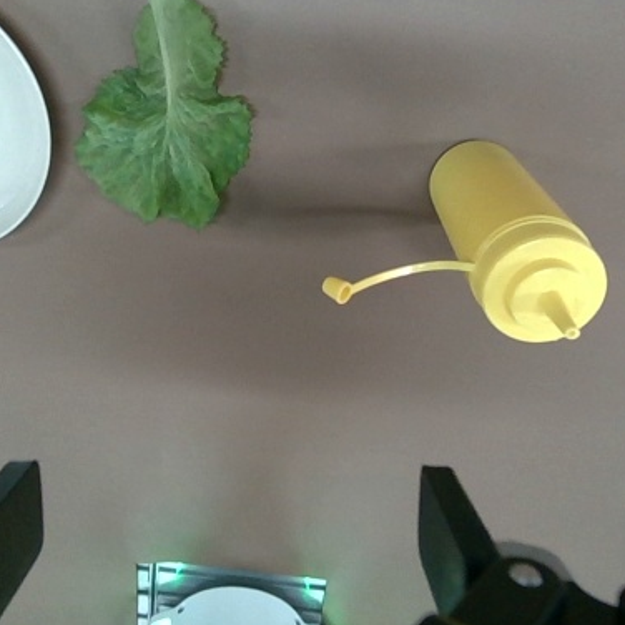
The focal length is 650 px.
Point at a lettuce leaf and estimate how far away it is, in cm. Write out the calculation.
Location: (163, 145)
Edges: (128, 210), (214, 32)
Size in the image = √((214 - 128)² + (210 - 32)²) = 198 px
True size ≈ 14.2 cm
Depth = focal length · true size / size in the image = 650 · 14.2 / 198 = 46.6 cm
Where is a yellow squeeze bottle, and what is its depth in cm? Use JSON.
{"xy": [536, 273], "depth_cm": 30.9}
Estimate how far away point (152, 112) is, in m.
0.442
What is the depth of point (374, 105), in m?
0.447
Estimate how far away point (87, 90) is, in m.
0.452
